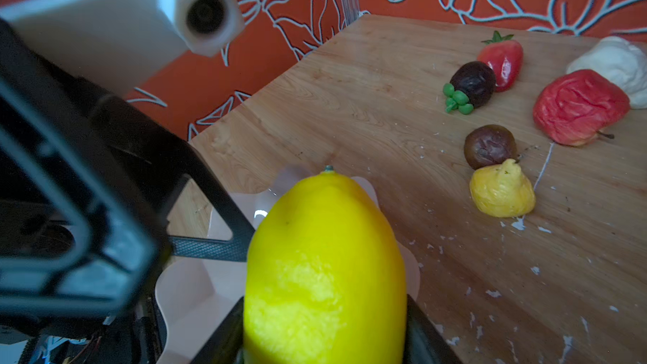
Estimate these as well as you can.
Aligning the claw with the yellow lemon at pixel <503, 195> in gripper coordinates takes 17.5 cm to the right and 3.8 cm down.
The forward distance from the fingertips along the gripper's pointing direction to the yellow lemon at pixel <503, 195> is 13.3 cm.
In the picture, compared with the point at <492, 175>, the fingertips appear lower.
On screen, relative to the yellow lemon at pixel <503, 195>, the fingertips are lower.
